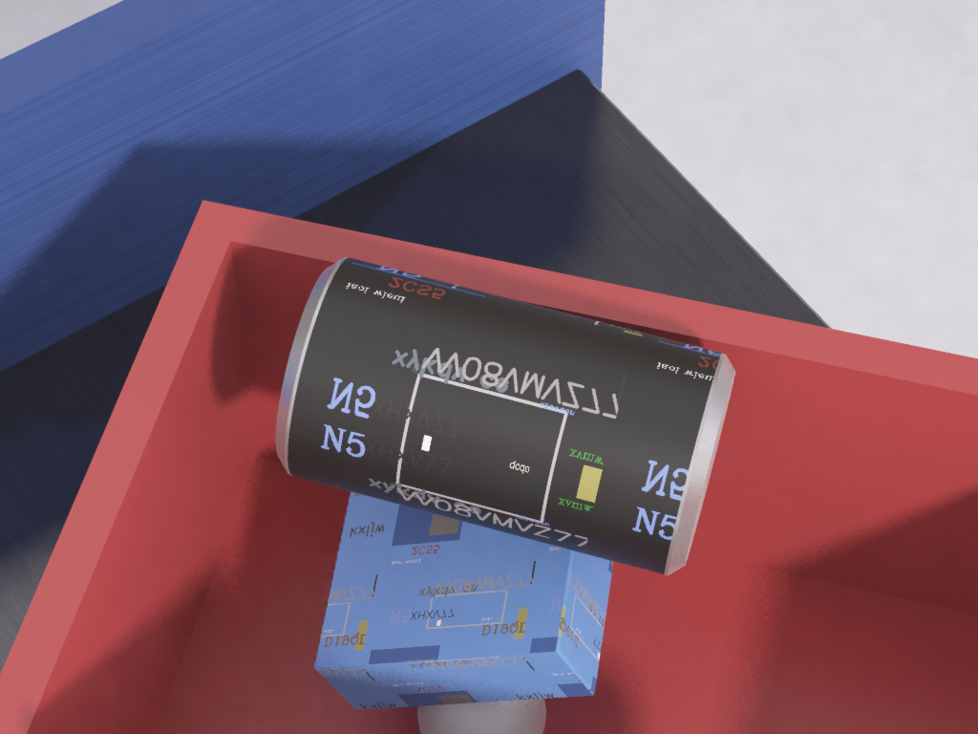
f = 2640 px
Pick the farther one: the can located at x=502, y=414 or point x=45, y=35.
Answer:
point x=45, y=35
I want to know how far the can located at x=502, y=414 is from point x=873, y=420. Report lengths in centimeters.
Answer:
12.7 cm
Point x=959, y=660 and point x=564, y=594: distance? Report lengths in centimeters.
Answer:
15.6 cm
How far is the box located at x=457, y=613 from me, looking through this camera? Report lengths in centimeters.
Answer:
78.3 cm
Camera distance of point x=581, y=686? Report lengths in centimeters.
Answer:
77.7 cm
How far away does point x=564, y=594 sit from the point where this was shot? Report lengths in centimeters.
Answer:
77.0 cm
